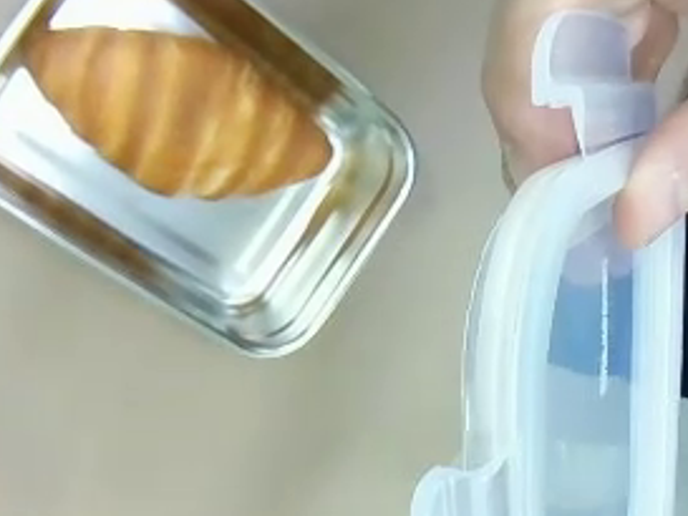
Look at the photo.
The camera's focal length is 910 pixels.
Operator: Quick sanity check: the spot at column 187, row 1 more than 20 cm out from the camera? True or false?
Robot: True
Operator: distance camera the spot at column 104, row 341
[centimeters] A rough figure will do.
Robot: 43
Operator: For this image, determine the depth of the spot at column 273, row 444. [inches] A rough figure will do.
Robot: 19
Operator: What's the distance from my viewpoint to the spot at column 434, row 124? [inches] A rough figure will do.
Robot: 19
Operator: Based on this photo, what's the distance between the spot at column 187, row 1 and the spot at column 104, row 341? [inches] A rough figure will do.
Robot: 6
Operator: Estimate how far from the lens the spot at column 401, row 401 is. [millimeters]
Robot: 510
